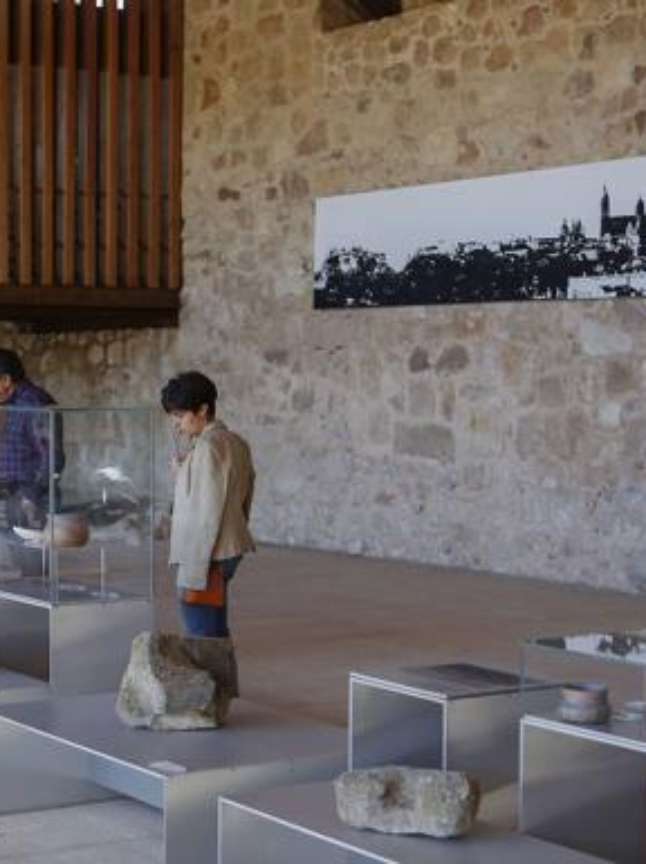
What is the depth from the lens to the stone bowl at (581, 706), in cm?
371.1
